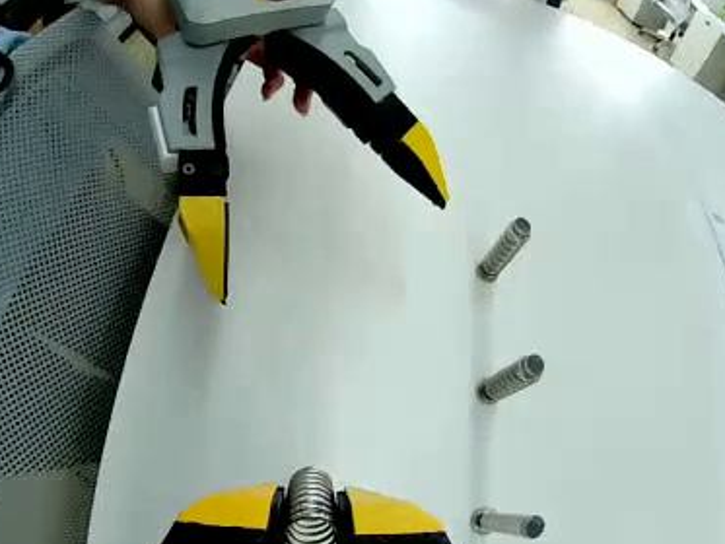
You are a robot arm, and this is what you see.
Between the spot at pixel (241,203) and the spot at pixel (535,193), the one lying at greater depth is the spot at pixel (535,193).
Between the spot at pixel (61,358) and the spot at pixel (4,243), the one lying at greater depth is the spot at pixel (61,358).
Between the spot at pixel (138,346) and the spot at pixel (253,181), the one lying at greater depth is the spot at pixel (253,181).
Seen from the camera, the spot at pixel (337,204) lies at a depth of 297 millimetres.
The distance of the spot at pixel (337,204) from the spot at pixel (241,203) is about 69 millimetres.
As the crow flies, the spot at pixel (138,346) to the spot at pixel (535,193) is 333 millimetres.
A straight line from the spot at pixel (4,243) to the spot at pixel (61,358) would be 84 millimetres long.
